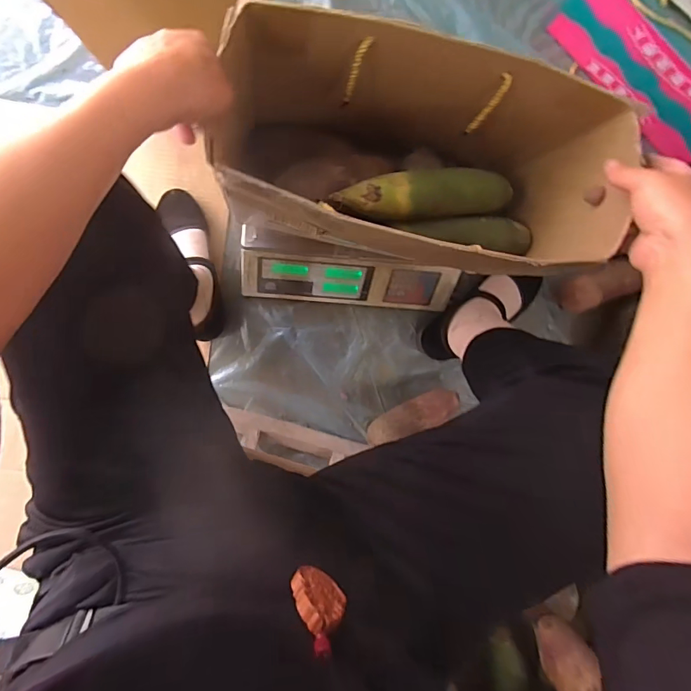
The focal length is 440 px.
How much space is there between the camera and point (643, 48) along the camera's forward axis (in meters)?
0.636

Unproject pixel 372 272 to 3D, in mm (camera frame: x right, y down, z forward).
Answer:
(38, -118, 674)

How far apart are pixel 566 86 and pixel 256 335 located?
0.535 m

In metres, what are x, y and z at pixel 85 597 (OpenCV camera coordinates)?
(-0.190, 0.177, 0.334)

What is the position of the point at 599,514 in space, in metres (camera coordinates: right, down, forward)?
(0.154, 0.099, 0.304)

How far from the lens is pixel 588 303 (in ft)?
2.387

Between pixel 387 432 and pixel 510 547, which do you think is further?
pixel 387 432

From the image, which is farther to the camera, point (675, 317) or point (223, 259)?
point (223, 259)

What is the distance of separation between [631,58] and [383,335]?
1.914 feet

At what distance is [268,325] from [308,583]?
0.481 meters

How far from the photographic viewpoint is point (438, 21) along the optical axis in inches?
27.31

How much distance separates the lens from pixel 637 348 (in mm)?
318

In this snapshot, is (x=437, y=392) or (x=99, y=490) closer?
(x=99, y=490)

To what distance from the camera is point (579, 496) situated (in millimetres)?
313

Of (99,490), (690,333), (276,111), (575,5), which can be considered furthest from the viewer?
(575,5)

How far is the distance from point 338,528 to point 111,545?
185 mm

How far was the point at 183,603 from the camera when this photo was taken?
318mm

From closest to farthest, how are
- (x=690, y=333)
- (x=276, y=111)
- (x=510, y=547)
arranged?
(x=690, y=333) → (x=510, y=547) → (x=276, y=111)

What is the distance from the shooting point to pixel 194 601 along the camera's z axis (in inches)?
12.55

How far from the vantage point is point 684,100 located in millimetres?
659

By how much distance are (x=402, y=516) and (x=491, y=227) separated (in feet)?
1.057

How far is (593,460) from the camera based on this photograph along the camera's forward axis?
315mm

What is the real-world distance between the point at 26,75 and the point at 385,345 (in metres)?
0.753
